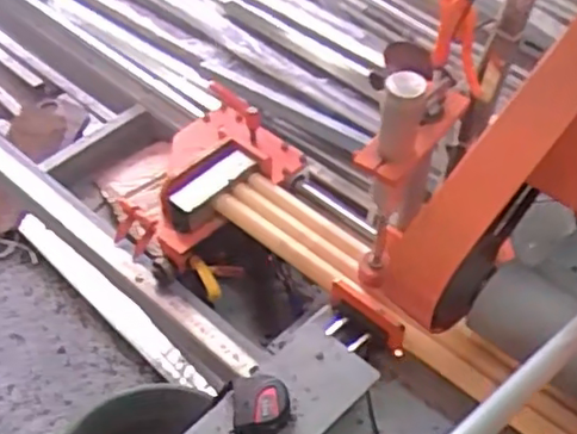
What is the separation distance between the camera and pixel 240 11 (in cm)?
231.6

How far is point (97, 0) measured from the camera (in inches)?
93.37

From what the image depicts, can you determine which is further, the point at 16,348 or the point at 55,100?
the point at 55,100

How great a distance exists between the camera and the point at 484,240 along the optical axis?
0.753 m

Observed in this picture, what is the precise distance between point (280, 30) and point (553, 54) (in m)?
1.512

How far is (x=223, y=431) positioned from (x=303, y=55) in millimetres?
1495

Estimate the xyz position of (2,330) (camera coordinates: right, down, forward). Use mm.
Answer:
(-654, 261, 1727)

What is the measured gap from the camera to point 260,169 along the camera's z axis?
42.12 inches

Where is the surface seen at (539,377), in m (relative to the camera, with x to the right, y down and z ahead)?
(0.184, 0.118, 0.556)

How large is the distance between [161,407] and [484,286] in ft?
2.824

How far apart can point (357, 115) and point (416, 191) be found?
118.0cm

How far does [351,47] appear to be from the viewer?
83.37 inches

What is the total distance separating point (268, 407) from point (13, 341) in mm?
1110

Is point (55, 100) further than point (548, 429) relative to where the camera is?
Yes

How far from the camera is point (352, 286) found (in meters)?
0.909

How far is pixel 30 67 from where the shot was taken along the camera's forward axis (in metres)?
2.186

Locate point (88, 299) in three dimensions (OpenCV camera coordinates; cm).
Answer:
(-47.7, 20.0, 181.6)

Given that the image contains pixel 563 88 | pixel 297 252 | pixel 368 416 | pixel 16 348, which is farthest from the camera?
pixel 16 348

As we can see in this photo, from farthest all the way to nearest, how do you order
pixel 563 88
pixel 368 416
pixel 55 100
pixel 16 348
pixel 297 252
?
pixel 55 100 > pixel 16 348 > pixel 297 252 > pixel 368 416 > pixel 563 88

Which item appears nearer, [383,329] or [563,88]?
[563,88]

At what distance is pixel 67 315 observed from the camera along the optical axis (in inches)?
69.32

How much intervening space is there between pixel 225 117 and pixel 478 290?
0.555 meters

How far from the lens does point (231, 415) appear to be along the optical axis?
789 millimetres
